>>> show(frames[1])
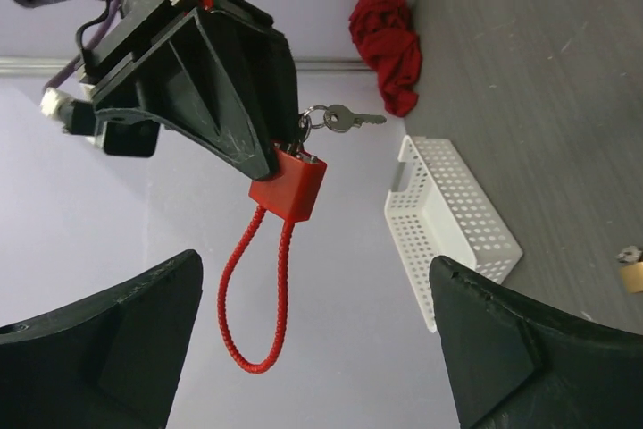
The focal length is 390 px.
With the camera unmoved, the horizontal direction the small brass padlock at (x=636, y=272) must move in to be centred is left.
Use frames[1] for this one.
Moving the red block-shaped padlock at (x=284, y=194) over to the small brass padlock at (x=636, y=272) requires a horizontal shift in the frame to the right.
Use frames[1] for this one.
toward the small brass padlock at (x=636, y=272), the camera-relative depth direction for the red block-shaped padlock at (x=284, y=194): farther
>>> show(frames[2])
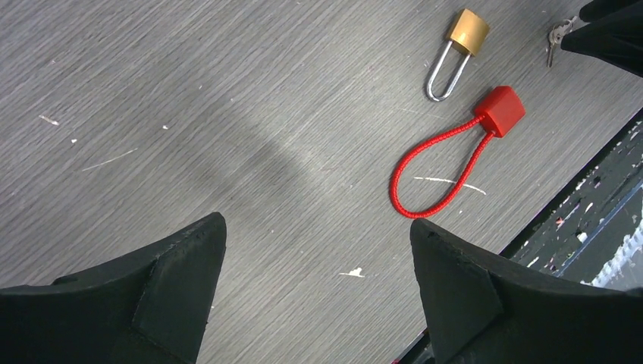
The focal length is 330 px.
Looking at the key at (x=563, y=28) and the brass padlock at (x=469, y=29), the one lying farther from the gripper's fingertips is the key.
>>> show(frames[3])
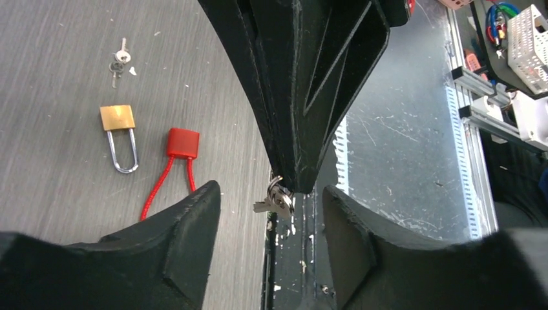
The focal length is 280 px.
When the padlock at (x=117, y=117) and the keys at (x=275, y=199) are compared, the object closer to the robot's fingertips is the keys.
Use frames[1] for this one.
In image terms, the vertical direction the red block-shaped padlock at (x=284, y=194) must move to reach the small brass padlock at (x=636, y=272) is down.
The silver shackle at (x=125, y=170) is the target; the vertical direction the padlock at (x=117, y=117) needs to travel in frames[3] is down.
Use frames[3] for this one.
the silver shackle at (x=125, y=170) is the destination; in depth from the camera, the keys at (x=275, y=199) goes farther
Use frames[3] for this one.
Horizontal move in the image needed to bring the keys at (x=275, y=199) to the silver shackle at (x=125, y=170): left.
